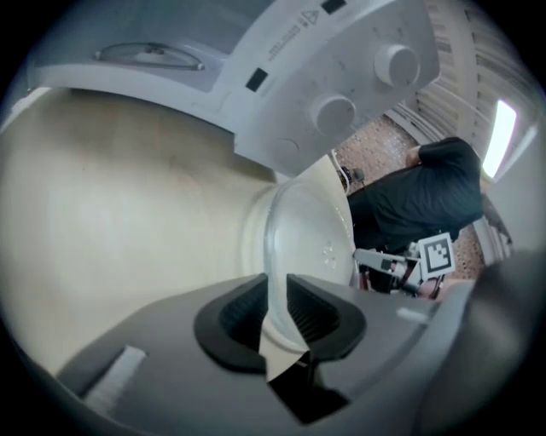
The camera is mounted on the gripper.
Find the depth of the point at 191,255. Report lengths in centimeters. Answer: Around 8.5cm.
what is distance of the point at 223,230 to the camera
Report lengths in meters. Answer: 0.123m, roughly.
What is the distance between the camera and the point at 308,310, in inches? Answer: The camera is 3.1in from the point at 308,310.
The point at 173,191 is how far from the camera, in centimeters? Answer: I'd estimate 9.0cm.
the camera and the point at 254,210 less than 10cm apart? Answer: no
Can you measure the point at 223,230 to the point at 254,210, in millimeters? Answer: About 40mm, straight-line.
